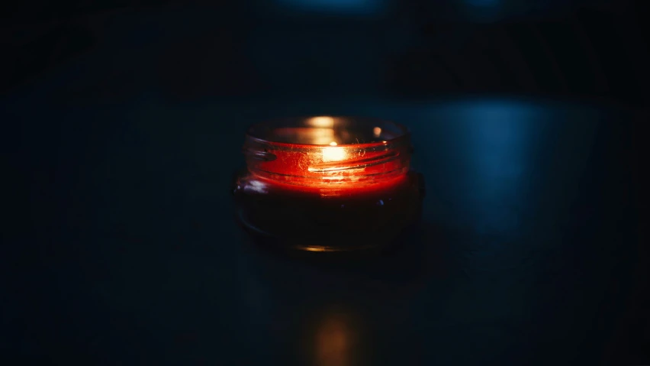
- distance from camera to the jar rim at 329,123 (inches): 13
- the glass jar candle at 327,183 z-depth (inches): 11
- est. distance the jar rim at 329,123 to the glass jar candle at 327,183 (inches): 2
